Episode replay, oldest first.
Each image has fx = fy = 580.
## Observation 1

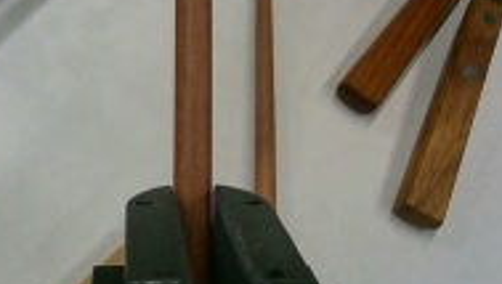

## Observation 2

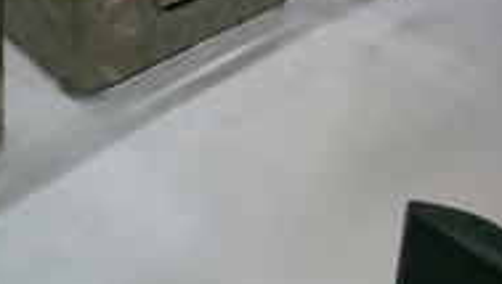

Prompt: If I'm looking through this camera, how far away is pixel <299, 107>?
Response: approx. 0.270 m

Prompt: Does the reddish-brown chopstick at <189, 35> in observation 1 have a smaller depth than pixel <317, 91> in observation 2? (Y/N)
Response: Y

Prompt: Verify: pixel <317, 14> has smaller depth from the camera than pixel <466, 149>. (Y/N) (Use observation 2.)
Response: N

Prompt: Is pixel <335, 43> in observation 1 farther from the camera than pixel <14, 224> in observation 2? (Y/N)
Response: Y

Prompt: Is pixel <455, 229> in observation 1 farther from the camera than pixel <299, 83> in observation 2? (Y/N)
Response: N

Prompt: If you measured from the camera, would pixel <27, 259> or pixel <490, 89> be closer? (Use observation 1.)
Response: pixel <27, 259>

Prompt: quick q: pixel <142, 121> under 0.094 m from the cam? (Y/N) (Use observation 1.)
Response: N

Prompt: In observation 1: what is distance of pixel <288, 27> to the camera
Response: approx. 0.235 m

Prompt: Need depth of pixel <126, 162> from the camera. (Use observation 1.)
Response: approx. 0.189 m

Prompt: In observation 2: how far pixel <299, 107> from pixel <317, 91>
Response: approx. 0.018 m

